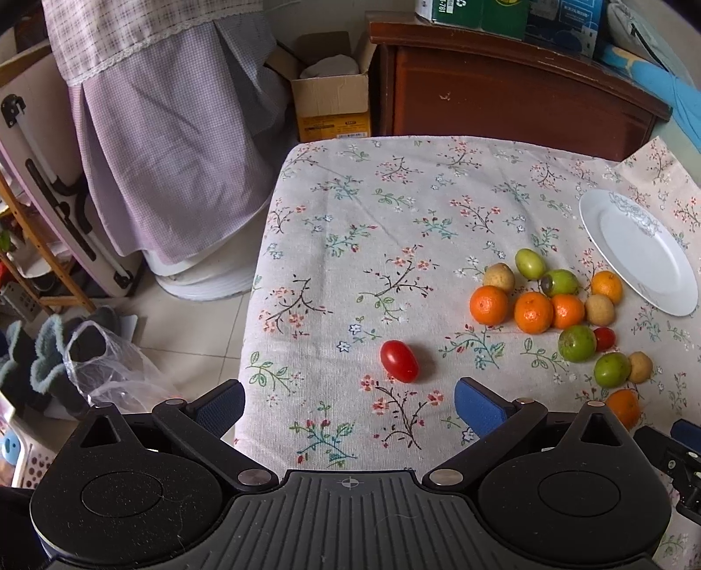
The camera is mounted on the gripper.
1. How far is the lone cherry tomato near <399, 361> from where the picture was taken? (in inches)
8.0
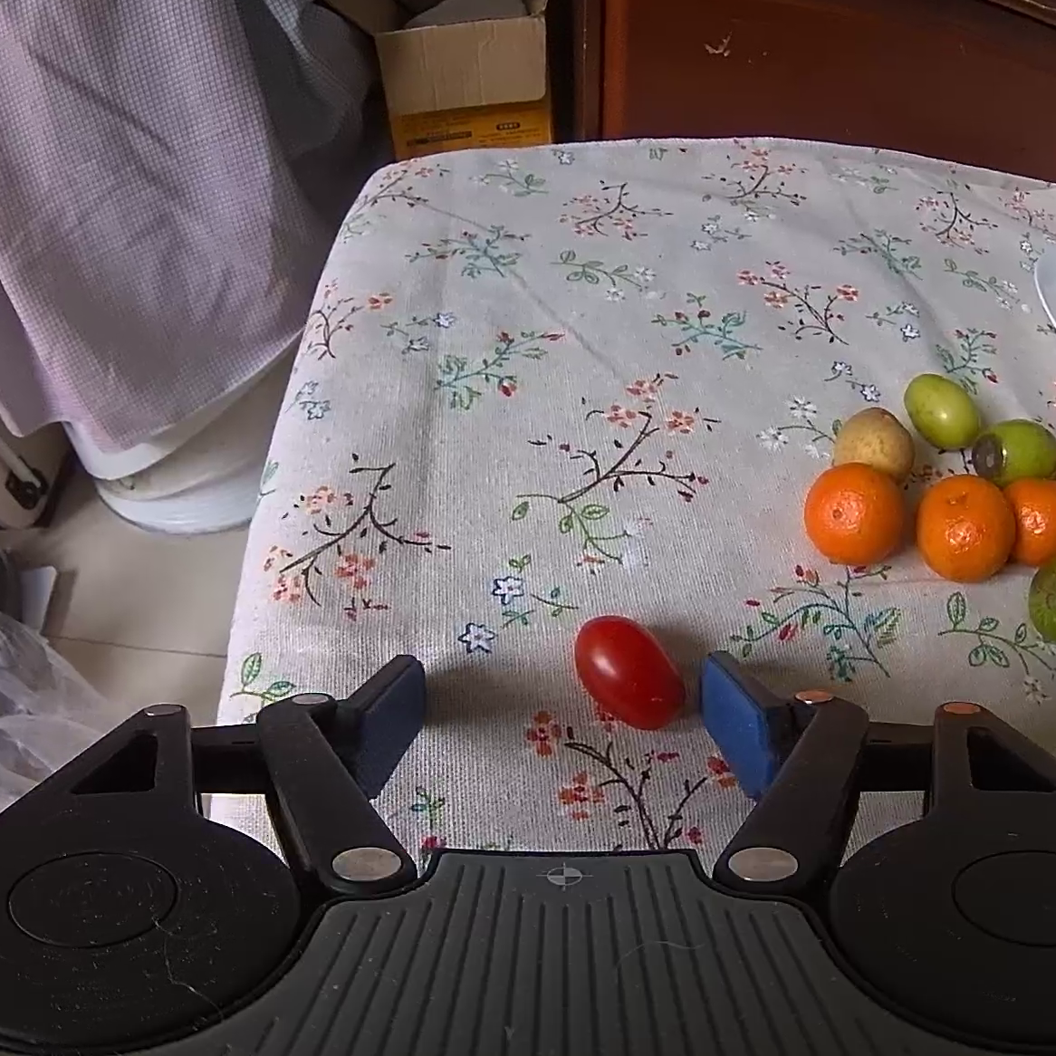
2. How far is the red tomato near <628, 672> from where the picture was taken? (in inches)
5.9
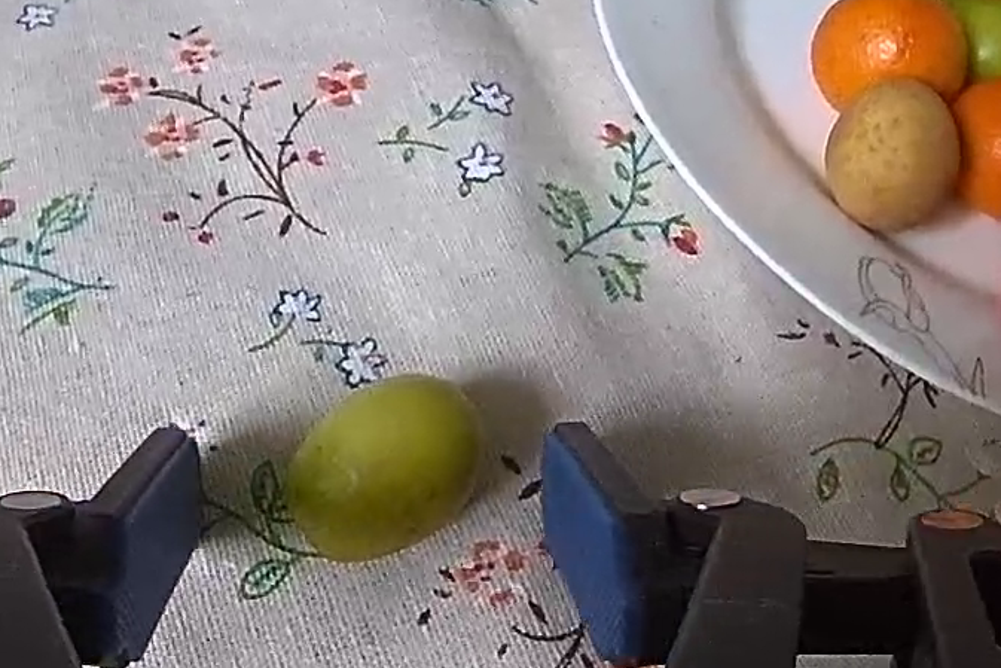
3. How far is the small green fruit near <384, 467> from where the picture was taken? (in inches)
6.0
